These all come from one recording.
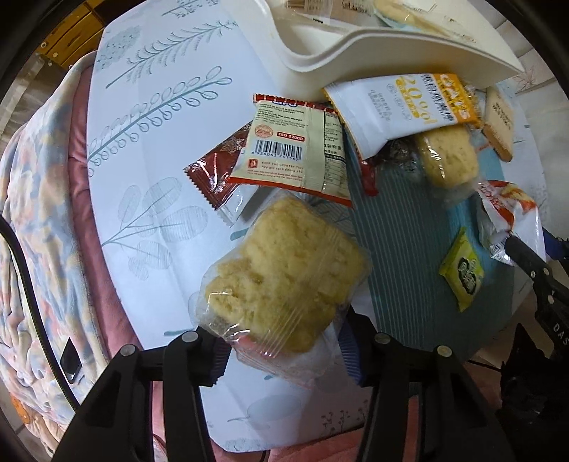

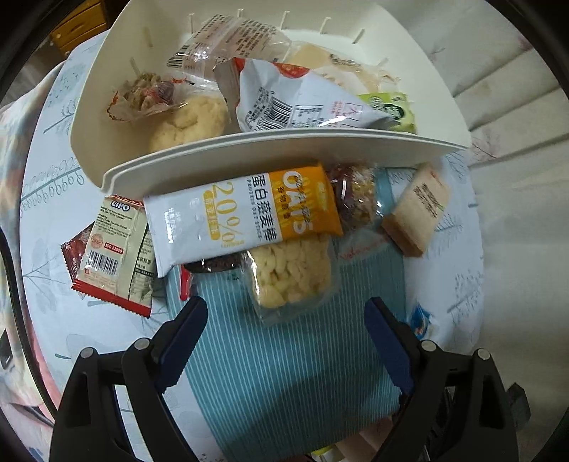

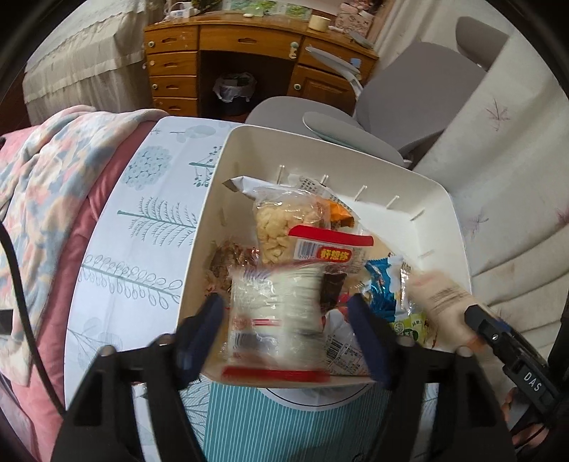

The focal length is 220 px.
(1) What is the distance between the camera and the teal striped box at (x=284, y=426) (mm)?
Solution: 180 mm
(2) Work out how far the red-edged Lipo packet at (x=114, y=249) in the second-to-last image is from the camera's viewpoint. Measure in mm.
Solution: 126 mm
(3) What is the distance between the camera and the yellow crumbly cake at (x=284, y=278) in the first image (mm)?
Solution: 84 mm
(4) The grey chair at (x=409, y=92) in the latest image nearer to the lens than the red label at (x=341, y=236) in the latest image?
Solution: no
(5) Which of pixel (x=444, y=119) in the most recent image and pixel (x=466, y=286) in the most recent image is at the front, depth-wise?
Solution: pixel (x=466, y=286) in the most recent image
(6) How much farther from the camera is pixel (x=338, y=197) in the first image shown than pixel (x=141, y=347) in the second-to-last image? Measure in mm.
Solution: 66 mm
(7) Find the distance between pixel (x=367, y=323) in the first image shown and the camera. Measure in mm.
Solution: 86 mm
